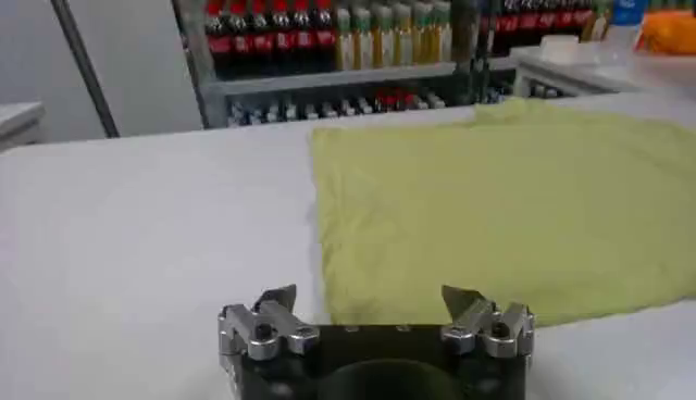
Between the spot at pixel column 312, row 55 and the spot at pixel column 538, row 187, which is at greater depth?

the spot at pixel column 312, row 55

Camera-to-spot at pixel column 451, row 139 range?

0.529 m

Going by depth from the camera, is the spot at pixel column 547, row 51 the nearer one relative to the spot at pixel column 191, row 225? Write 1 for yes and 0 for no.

0

